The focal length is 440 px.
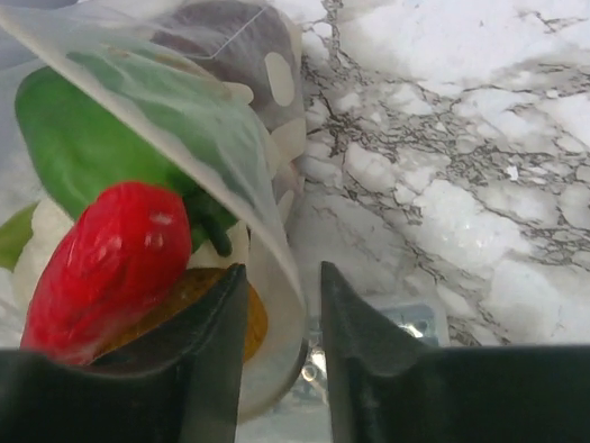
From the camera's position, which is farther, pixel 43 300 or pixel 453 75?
pixel 453 75

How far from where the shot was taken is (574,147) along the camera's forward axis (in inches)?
8.88

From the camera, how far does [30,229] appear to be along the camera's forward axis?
0.21 meters

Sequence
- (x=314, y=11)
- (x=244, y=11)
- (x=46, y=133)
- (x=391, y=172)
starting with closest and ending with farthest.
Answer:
(x=46, y=133) → (x=244, y=11) → (x=391, y=172) → (x=314, y=11)

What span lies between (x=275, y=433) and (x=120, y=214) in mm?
212

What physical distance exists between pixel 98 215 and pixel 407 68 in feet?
0.73

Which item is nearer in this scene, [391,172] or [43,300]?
[43,300]

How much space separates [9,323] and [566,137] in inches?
19.34

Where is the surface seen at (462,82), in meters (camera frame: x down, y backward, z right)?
(-0.082, -0.258, 0.099)

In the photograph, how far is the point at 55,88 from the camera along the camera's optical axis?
145 millimetres

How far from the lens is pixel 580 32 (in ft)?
0.76

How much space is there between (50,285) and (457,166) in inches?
8.41

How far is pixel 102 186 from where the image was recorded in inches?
5.19

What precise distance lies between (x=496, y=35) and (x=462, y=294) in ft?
0.50

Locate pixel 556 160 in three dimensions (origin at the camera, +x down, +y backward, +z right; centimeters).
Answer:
(-3.2, -22.9, 13.9)

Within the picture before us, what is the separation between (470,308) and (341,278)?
0.14 meters

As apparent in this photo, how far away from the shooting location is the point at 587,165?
8.73 inches

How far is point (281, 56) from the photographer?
0.24 metres

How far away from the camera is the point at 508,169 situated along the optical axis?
24.0cm

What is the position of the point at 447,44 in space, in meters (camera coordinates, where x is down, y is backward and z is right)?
(-0.108, -0.265, 0.094)

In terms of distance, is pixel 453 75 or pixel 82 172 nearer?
pixel 82 172

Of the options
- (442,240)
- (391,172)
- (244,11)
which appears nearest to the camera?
(244,11)

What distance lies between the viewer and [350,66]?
11.63 inches
